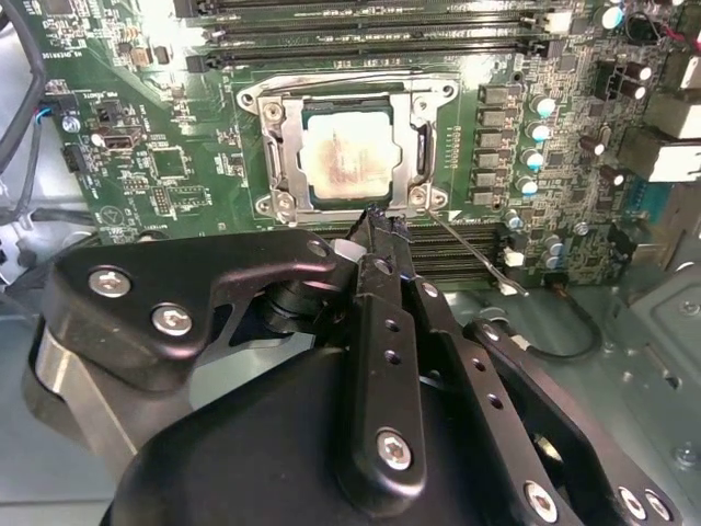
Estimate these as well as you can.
What's the depth of the grey cpu cover in this frame? A rough figure will do. Tell me briefly. It's about 8 in away.
Is it the spot at pixel x=277, y=401 or the spot at pixel x=596, y=161 that's closer to the camera? Tell me briefly. The spot at pixel x=277, y=401 is closest.
Where in the image do you see a thin metal locking lever, and how far from the camera (in inches)? x=471, y=250, 10 in
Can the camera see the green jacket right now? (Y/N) N.
I'm wondering how far the spot at pixel x=159, y=115 is from the spot at pixel x=241, y=445. A rough figure will do. Tell me briefly. Around 8 in, point to point.
